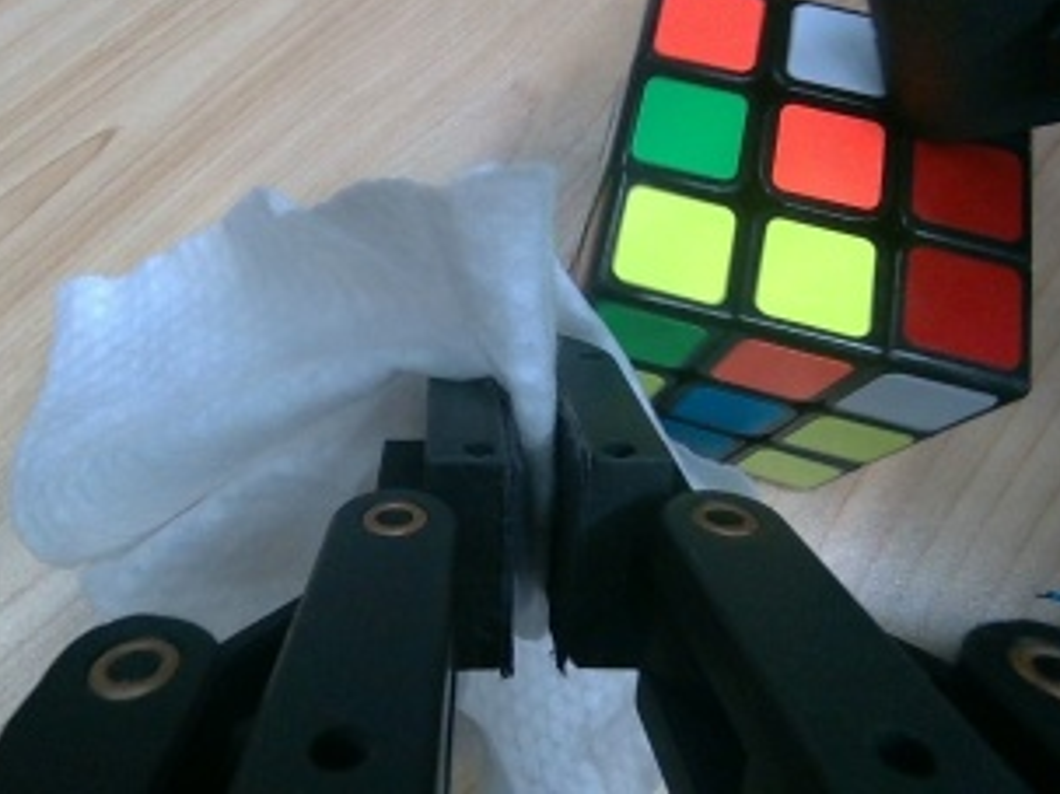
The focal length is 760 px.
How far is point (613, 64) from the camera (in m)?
0.176
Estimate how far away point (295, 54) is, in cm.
17.7
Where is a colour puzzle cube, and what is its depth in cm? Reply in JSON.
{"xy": [813, 239], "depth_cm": 9.7}
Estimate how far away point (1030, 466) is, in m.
0.145
